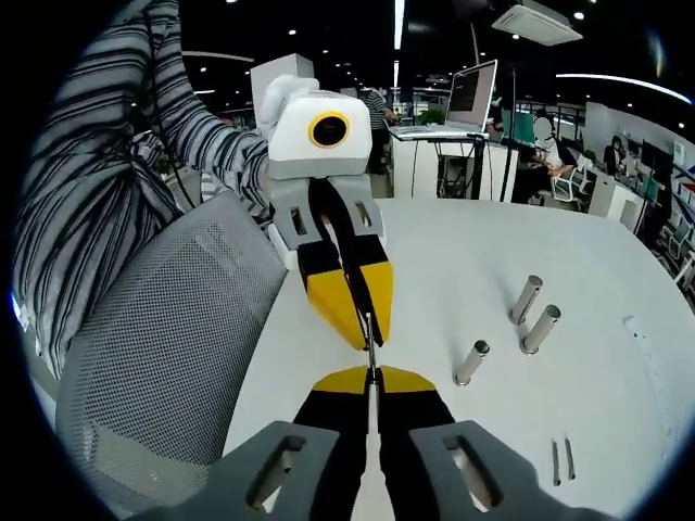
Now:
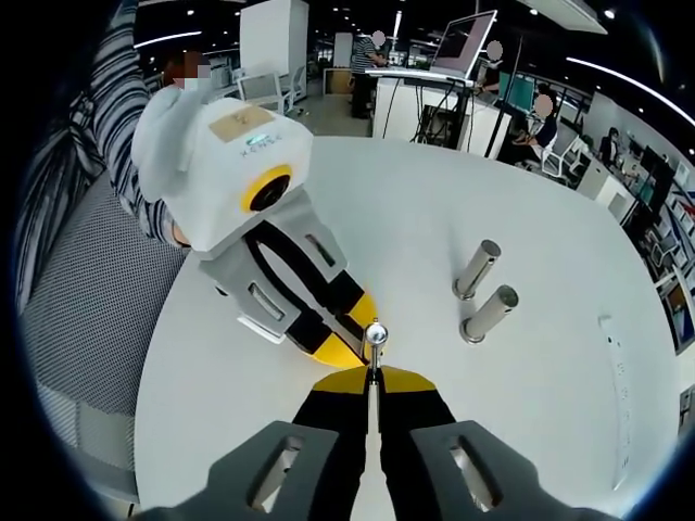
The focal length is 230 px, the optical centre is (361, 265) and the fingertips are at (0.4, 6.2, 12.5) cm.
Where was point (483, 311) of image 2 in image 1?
[535, 329]
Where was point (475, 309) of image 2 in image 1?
[528, 330]
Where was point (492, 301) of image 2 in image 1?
[541, 320]
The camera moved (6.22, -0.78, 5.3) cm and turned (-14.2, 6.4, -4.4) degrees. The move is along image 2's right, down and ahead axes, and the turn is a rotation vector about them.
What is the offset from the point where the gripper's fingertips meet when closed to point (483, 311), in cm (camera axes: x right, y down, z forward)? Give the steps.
Same point in image 1: (535, 329)
Lens distortion: too large to triangulate
Estimated depth ~ 16.0 cm
Right of the camera ~ 9.6 cm
Down from the camera ~ 3.6 cm
Offset = (right, down, depth) - fingertips = (9.6, 3.6, 16.0) - (0.4, 6.2, 12.5) = (9.2, -2.6, 3.5) cm
Would closing now pinch that exact spot? no
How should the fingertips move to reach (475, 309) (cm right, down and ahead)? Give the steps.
Same point in image 1: (528, 330)
Lens distortion: too large to triangulate
Estimated depth ~ 20.5 cm
Right of the camera ~ 11.2 cm
Down from the camera ~ 4.4 cm
Offset = (right, down, depth) - fingertips = (11.2, 4.4, 20.5) - (0.4, 6.2, 12.5) = (10.8, -1.8, 8.0) cm
Would closing now pinch that exact spot? no
